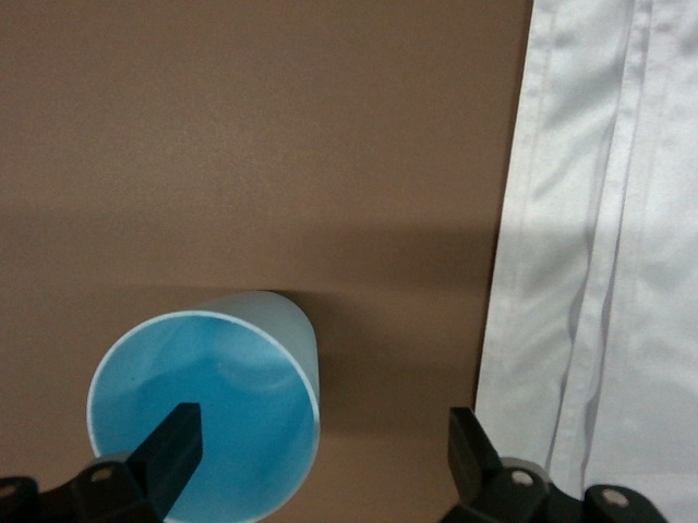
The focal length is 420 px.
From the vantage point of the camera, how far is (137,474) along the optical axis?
0.370 feet

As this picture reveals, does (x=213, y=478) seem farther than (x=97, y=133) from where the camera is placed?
No

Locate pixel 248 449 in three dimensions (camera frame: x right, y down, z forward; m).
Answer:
(-0.045, 0.078, 0.179)

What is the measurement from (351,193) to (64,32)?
0.16 metres

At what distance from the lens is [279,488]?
0.481 feet

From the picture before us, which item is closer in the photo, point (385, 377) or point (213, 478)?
point (213, 478)

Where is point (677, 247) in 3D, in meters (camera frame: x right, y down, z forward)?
(0.158, -0.009, 0.203)

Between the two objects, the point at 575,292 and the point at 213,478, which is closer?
the point at 213,478

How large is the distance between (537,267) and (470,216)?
0.136ft

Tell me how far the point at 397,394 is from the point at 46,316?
0.19 metres

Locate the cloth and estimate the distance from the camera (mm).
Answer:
(589, 274), 206 mm

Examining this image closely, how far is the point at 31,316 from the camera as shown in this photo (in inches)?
8.61

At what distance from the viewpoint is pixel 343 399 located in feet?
0.72

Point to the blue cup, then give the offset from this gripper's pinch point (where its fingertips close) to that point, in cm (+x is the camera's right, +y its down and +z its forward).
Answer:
(208, 404), offset (-5.7, 0.3, 3.4)

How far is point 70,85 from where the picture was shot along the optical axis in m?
0.20

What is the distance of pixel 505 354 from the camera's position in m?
0.21

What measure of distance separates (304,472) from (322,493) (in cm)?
10.7

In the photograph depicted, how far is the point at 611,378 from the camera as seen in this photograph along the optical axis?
0.21 meters

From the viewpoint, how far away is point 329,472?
22.7cm
